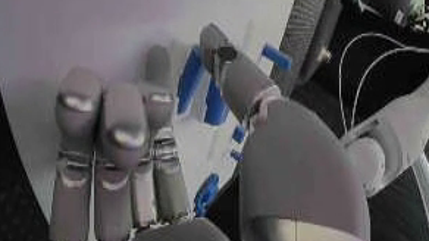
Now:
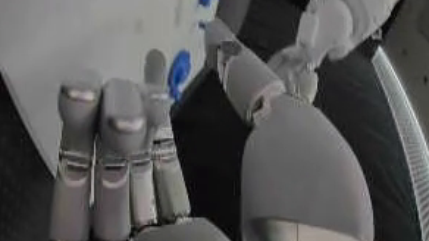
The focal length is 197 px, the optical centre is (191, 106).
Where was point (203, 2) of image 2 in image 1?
[236, 137]
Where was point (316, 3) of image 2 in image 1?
[351, 137]
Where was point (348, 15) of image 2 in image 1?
[382, 156]
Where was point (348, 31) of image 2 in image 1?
[380, 172]
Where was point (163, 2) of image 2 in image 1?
[198, 148]
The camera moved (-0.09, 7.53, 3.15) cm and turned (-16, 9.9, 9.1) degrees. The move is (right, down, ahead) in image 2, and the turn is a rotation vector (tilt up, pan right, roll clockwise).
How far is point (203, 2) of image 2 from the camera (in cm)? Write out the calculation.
In image 1: (236, 137)
Lens distortion: too large to triangulate
Depth by eye: about 29.4 cm
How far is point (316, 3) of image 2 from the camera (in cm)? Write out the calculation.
In image 1: (351, 137)
Lens distortion: too large to triangulate
Depth by eye: about 31.6 cm
